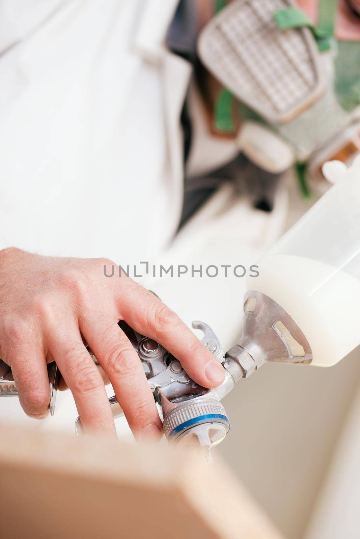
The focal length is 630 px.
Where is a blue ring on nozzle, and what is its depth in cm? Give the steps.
Position in the image: (198, 421)
Endpoints: (167, 436), (225, 415)
Span in pixels = sqrt((225 - 167)**2 + (436 - 415)**2) = 62 px
Real span ~ 3.4 cm
Distance = focal length * real span / span in pixels = 630 * 3.4 / 62 = 34.5 cm
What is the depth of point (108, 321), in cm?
37.5
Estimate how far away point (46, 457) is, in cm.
24.0
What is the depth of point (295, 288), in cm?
37.2
